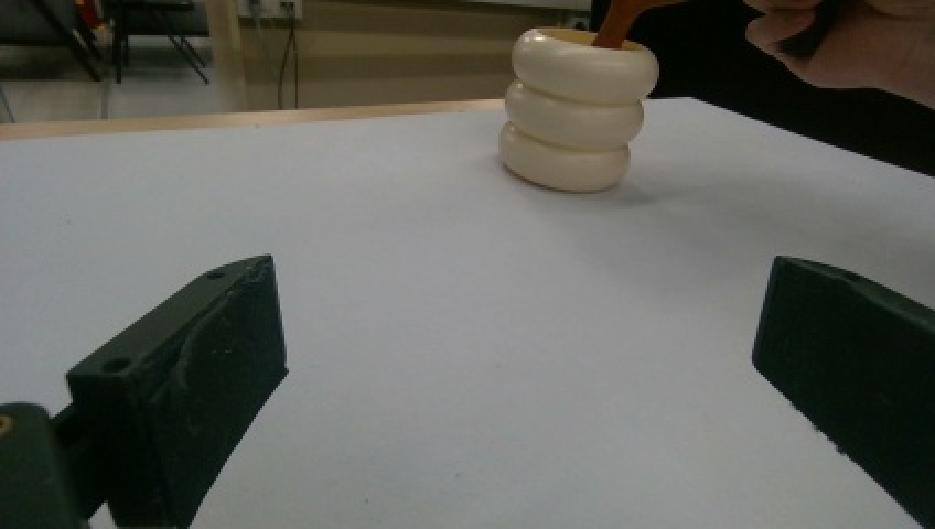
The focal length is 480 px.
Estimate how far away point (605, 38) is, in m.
0.328
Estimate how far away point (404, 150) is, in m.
0.387
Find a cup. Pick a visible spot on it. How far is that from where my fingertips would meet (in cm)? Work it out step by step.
Where the fingertips would meet: pixel (510, 273), depth ≈ 11.2 cm
Cup: pixel (578, 89), depth ≈ 31.1 cm
Forward = object depth - fingertip depth = 31.1 - 11.2 = 19.9 cm
Right of the fingertips ≈ 6.2 cm
Down from the fingertips ≈ -11.7 cm
Distance = √(forward² + right² + down²) = √(19.9² + 6.2² + (-11.7)²) = 23.9 cm
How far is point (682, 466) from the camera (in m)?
0.169
